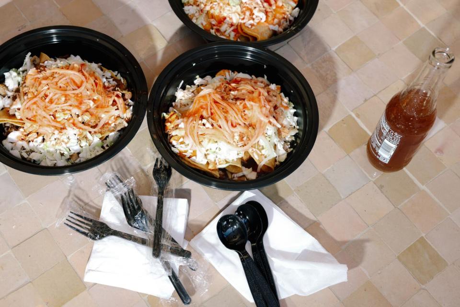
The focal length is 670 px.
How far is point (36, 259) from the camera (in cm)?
82.3
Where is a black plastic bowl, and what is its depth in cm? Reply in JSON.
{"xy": [245, 64], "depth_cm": 87.8}
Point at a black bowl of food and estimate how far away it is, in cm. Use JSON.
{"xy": [233, 116], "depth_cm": 81.7}
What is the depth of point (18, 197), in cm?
85.2
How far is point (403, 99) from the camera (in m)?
0.77
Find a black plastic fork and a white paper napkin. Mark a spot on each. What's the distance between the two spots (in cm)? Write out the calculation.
Black plastic fork: at (100, 229), depth ≈ 80.2 cm
White paper napkin: at (281, 250), depth ≈ 82.4 cm
Gap across the image ≈ 22.1 cm
Depth gap = 82.4 - 80.2 = 2.2 cm
Straight-line distance = √(gap across the image² + depth gap²) = √(22.1² + 2.2²) = 22.2 cm
